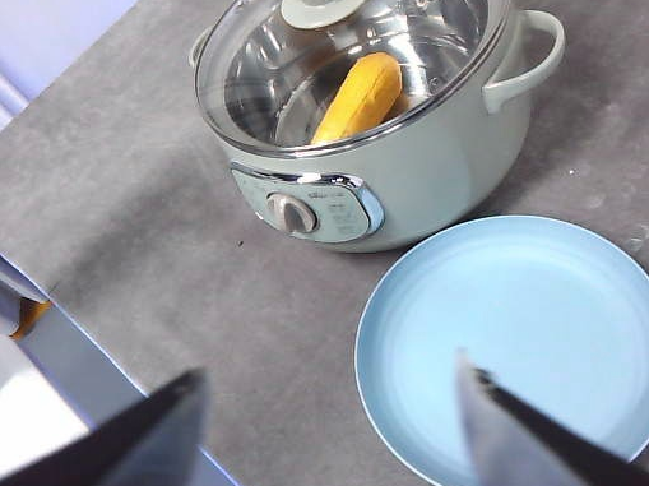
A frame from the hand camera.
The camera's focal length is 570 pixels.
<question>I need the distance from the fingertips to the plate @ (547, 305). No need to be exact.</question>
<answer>30 centimetres</answer>
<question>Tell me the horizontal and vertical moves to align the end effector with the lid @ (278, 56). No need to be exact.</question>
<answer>left: 5 centimetres, up: 6 centimetres</answer>
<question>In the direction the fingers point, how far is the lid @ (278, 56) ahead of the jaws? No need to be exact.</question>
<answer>42 centimetres</answer>
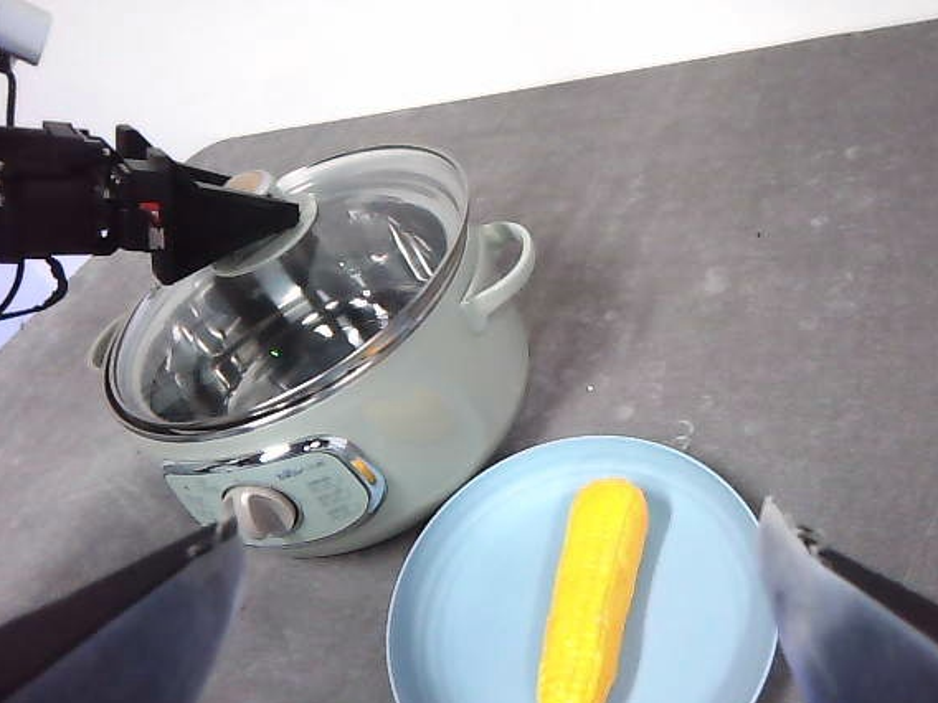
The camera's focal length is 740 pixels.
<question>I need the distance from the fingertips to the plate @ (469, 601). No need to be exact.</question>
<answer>29 centimetres</answer>
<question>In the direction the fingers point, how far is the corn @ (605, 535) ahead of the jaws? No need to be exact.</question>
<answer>21 centimetres</answer>
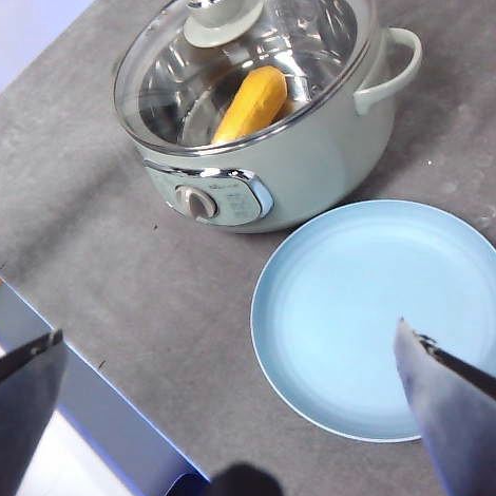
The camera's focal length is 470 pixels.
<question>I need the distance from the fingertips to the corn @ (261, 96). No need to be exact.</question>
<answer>37 centimetres</answer>
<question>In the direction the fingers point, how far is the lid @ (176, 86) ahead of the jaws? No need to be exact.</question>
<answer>41 centimetres</answer>
